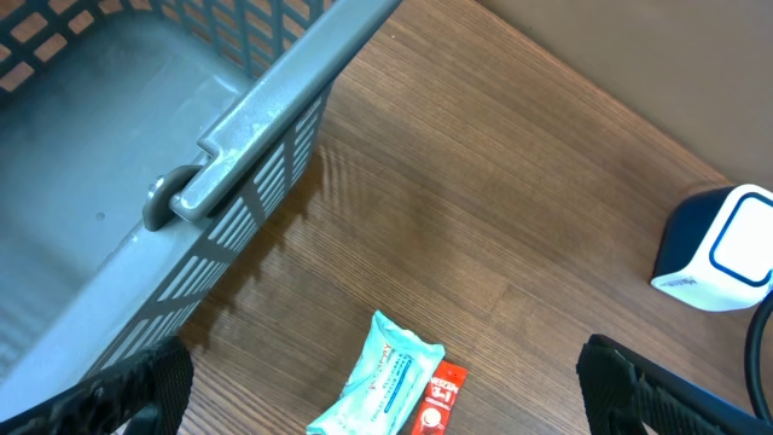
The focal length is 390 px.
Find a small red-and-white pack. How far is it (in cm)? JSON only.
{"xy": [443, 387], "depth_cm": 37.6}
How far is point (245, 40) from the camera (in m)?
0.325
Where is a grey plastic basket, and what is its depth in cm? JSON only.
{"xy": [140, 79], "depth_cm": 36.8}
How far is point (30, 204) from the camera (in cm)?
33.2
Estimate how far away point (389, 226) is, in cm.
40.7
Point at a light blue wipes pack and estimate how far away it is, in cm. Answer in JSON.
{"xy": [399, 361], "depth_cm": 36.3}
